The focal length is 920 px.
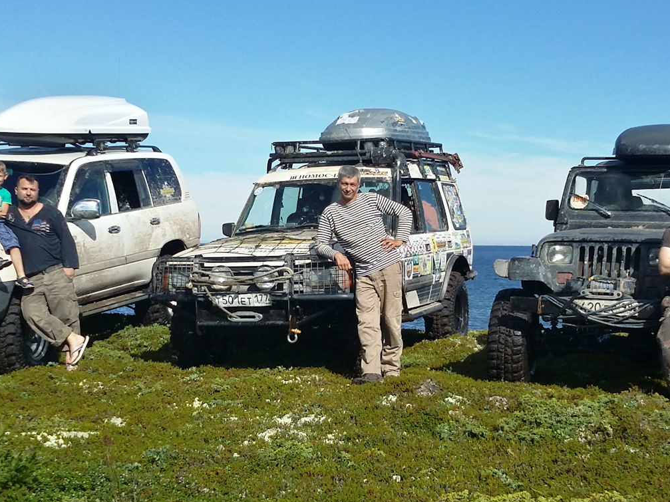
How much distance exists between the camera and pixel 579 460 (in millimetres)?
6162

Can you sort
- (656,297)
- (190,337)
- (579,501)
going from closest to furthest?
(579,501)
(656,297)
(190,337)

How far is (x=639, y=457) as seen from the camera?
6190mm

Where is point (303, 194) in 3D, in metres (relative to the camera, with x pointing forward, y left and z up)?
(10.87, 0.36, 0.66)

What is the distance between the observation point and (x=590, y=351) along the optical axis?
864cm

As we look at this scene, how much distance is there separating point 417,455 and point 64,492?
2335 mm

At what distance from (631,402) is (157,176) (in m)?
7.17

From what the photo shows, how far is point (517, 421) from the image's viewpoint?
7.06 meters

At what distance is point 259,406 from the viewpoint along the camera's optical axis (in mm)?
7970

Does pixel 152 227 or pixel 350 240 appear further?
pixel 152 227

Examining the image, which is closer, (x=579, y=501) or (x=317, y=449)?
(x=579, y=501)

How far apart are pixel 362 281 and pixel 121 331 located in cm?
490

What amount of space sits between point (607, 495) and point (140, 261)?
7720mm

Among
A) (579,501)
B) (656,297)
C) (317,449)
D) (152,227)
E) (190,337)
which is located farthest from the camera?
(152,227)

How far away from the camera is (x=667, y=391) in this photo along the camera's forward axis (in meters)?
8.24

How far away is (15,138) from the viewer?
11.7 metres

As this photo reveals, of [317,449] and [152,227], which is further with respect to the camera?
[152,227]

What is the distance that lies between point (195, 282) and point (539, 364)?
12.5ft

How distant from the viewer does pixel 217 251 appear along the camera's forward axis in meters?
9.57

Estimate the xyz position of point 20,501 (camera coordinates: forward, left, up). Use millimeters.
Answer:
(5190, 1736, -1392)

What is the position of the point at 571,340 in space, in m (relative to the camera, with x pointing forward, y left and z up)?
(8.74, -2.27, -0.86)

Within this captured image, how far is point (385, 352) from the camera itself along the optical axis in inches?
366

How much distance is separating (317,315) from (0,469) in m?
4.33
